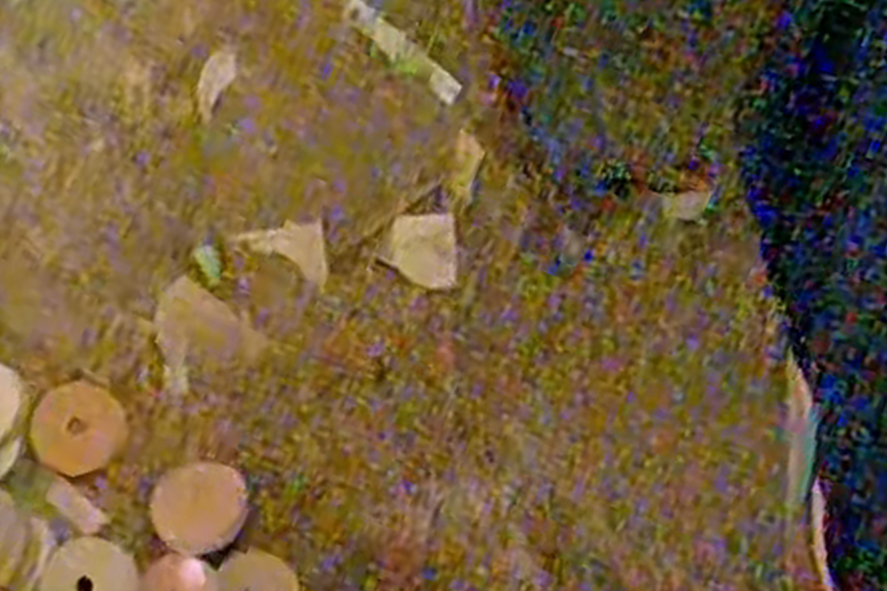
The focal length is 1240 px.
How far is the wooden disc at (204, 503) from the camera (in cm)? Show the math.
Edge pixels: (147, 508), (248, 508)
Actual size ≈ 5.6 cm
Size in pixels = 248 - 147 = 101 px
Depth = focal length × actual size / size in pixels = 1240 × 5.6 / 101 = 68.8 cm
